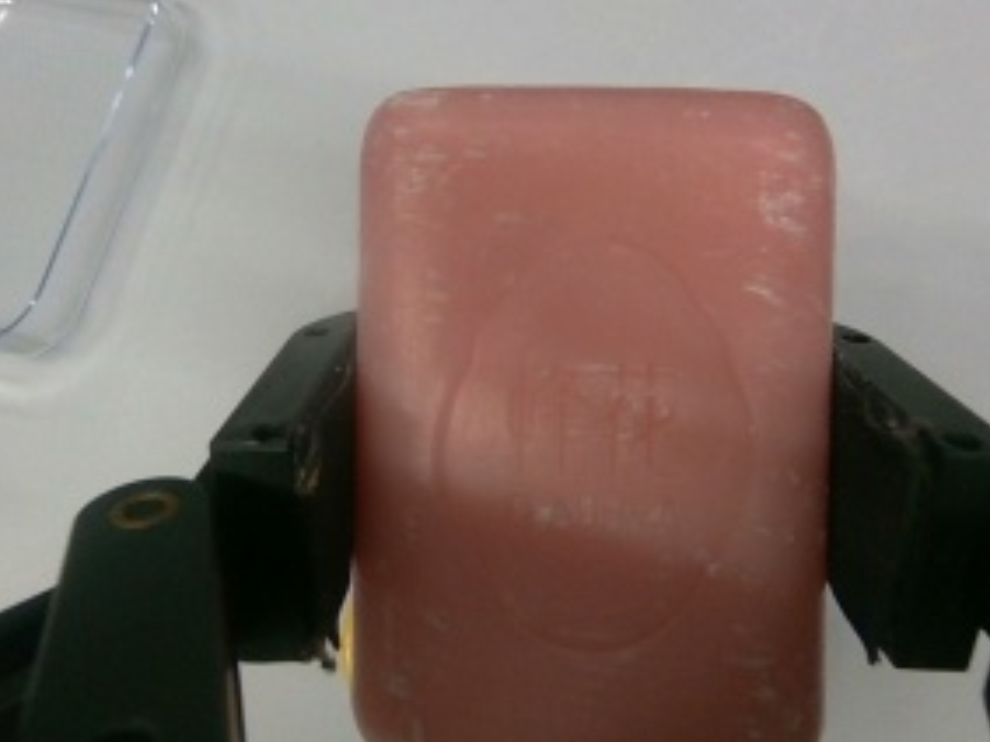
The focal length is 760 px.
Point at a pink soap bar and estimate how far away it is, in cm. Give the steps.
Position in the image: (596, 337)
Edge pixels: (357, 419), (826, 425)
Size in pixels = sqrt((826 - 357)^2 + (425 - 419)^2) = 469 px
True size ≈ 4.5 cm
Distance from the camera = focal length * true size / size in pixels = 760 * 4.5 / 469 = 7.3 cm
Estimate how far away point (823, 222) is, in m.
0.07
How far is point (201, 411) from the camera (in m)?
0.23
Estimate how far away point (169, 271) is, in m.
0.24
